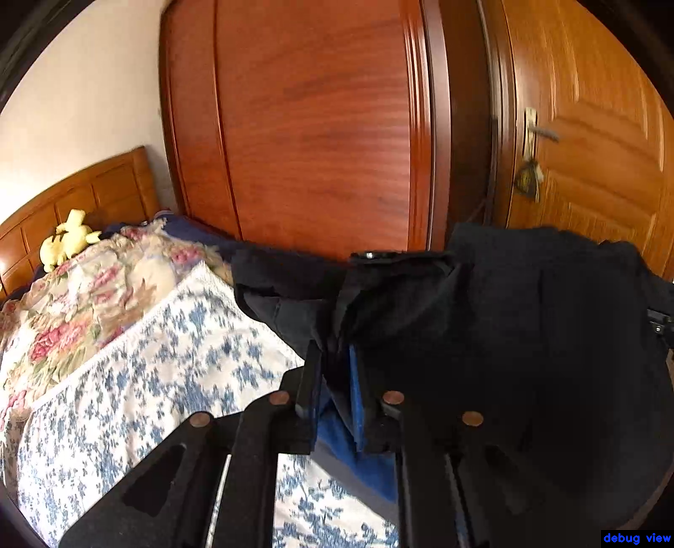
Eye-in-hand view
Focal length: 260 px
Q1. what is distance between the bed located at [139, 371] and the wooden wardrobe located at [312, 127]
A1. roughly 0.626 meters

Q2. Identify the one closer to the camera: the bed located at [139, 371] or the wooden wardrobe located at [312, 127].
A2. the bed

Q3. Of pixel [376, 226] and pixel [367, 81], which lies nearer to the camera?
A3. pixel [367, 81]

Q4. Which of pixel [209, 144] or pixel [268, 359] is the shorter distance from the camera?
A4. pixel [268, 359]

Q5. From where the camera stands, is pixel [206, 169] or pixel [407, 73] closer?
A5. pixel [407, 73]

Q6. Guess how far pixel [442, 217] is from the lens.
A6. roughly 0.398 meters

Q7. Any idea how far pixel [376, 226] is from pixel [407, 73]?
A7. roughly 0.304 meters

